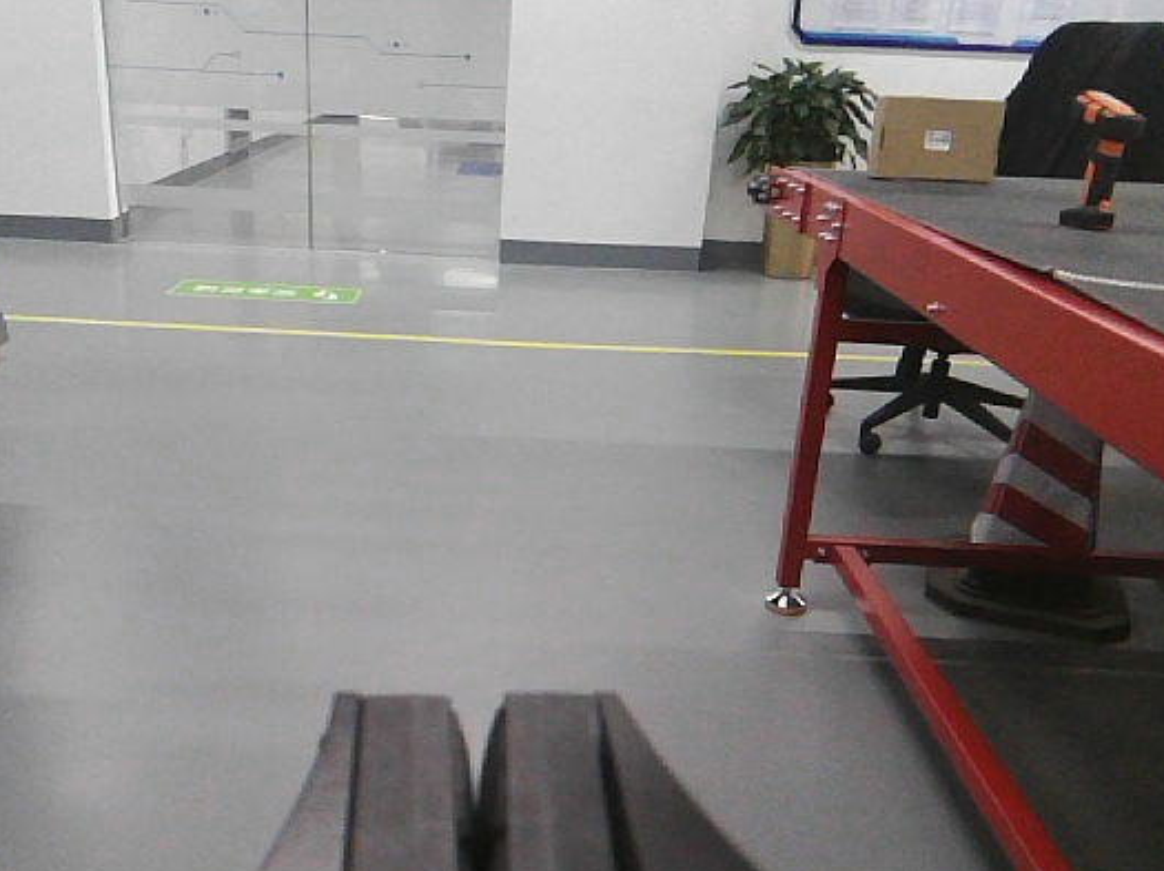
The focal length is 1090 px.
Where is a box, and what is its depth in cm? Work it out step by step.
Position in the image: (923, 136)
Endpoints: (872, 135), (996, 141)
Span in the image = sqrt((996 - 872)^2 + (141 - 135)^2) = 124 px
Actual span: about 23.5 cm
Depth = focal length * actual span / span in the image = 1090 * 23.5 / 124 = 206.6 cm
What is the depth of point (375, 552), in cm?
226.2
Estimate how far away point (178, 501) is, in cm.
246.4
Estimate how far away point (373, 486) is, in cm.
259.1
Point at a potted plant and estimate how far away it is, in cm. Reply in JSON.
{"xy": [803, 111], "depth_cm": 468.7}
